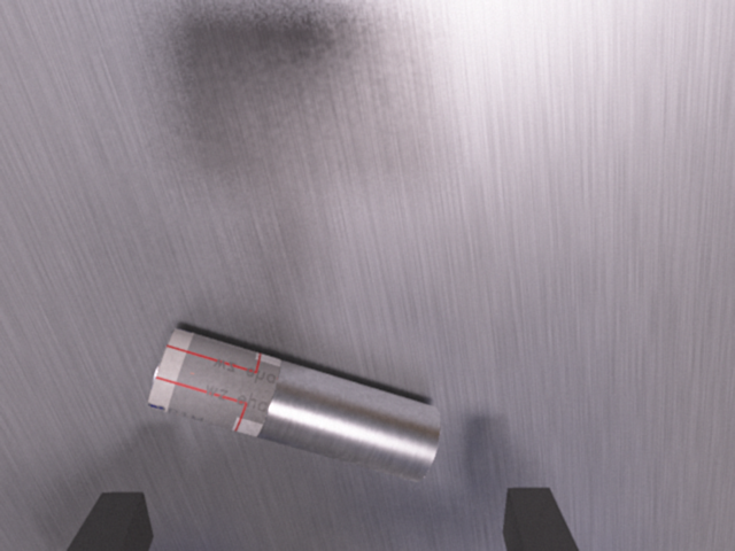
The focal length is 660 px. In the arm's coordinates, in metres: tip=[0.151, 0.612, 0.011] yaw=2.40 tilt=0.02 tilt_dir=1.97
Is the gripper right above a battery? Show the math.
Battery: pixel (294, 406)
Going straight down, the gripper lands at: (329, 456)
Error right in the image ≈ -0.007 m
Error up in the image ≈ 0.015 m
Image right, in the arm's axes = (cos(yaw), sin(yaw)) = (cos(2.40), sin(2.40)) = (-0.737, 0.675)
Image up, in the arm's axes = (-sin(yaw), cos(yaw)) = (-0.675, -0.737)
Move = error right · image right + error up · image up = -0.007 · (-0.737, 0.675) + 0.015 · (-0.675, -0.737) = (-0.005, -0.016) m
Target = tip + move = (0.151, 0.612) + (-0.005, -0.016) = (0.146, 0.596) m
Length of the move = √((-0.005)² + (-0.016)²) = 0.017 m
Lined up (within 0.02 m)? 0.017 < 0.02, so yes
